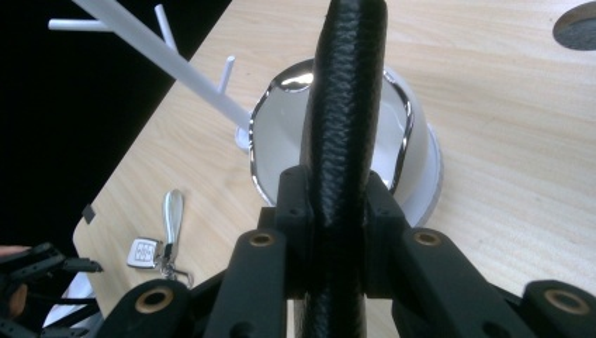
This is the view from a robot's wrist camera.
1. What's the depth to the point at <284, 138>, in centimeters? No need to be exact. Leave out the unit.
28
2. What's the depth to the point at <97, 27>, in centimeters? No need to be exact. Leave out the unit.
24
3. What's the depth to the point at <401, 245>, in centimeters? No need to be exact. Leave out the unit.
7
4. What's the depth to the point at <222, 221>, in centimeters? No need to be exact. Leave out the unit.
37
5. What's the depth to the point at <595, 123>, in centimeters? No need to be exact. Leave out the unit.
22
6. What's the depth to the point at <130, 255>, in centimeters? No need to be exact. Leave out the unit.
41
